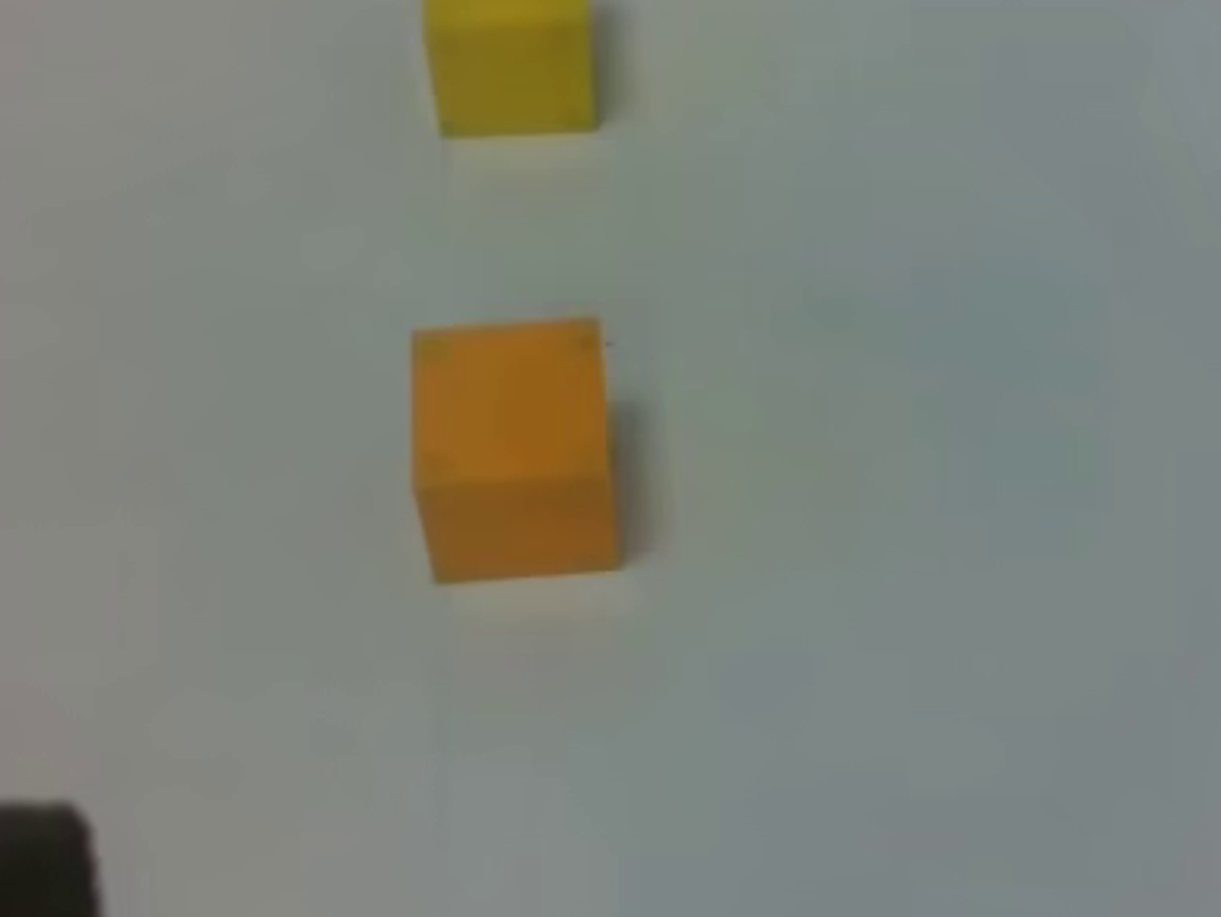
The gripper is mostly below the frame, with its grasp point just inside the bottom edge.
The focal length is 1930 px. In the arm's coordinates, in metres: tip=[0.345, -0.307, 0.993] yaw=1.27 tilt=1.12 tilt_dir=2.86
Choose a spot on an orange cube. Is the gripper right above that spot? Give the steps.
Orange cube: at (512, 480)
Where the gripper would land: below the image
Offset right in the image ≈ -0.040 m
Offset up in the image ≈ 0.183 m
Image right, in the arm's axes = (cos(yaw), sin(yaw)) = (cos(1.27), sin(1.27)) = (0.296, 0.955)
Image up, in the arm's axes = (-sin(yaw), cos(yaw)) = (-0.955, 0.296)
Move = offset right · image right + offset up · image up = -0.040 · (0.296, 0.955) + 0.183 · (-0.955, 0.296) = (-0.187, 0.016) m
Goal = tip + move = (0.345, -0.307) + (-0.187, 0.016) = (0.158, -0.291) m
Distance to move = √((-0.187)² + 0.016²) = 0.188 m
Lined up (within 0.02 m)? 0.188 ≥ 0.02, so no
